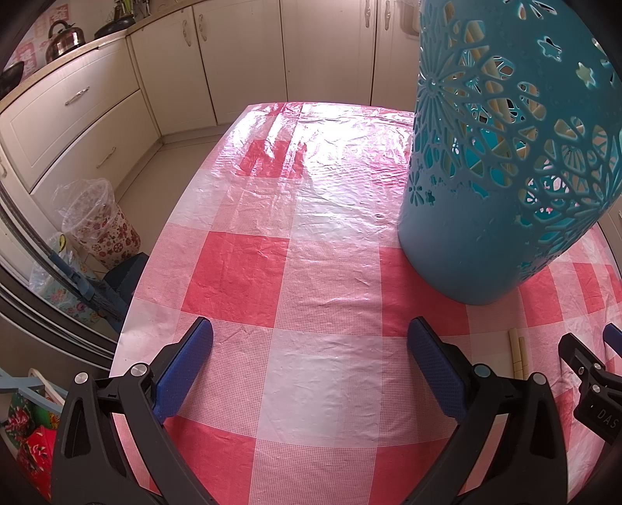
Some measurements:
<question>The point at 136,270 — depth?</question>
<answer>approximately 61.6 centimetres</answer>
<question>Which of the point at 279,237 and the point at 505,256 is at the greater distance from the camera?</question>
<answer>the point at 279,237</answer>
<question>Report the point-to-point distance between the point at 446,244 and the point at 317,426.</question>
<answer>approximately 10.1 centimetres</answer>
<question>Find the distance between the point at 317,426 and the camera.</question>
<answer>approximately 8.5 centimetres</answer>
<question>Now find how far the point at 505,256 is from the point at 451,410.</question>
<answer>approximately 6.5 centimetres</answer>
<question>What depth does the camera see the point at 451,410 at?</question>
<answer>approximately 5.8 centimetres</answer>
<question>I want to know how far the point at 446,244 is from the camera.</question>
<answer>approximately 9.8 centimetres</answer>
